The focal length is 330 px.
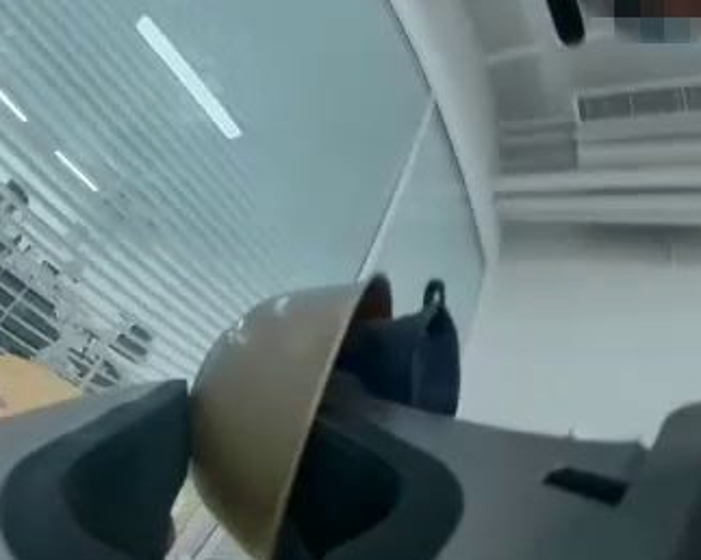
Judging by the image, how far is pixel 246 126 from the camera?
19.43 inches

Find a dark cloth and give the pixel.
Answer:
(413,352)

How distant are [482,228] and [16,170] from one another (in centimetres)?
178.4

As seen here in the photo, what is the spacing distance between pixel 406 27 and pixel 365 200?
661 millimetres

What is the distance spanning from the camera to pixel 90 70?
0.882 feet

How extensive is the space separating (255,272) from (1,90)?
1.541 feet

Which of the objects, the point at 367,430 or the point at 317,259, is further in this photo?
the point at 317,259

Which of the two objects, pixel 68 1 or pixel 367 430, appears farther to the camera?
pixel 68 1

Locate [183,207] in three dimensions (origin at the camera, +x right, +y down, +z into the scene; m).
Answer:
(-0.236, -0.103, 0.420)

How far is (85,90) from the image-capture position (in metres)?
0.27

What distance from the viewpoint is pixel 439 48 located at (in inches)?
45.29

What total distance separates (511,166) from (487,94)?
1.575 ft

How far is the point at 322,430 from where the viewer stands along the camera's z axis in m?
0.09

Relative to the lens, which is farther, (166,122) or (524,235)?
(524,235)

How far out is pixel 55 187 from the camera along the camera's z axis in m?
0.27

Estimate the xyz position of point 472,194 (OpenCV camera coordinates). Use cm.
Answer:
(55.5, -36.4, 150.0)

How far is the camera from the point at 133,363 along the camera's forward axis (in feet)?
1.28

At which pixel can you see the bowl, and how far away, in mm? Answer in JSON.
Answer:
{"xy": [265, 400], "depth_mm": 94}

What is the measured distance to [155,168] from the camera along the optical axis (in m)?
0.37
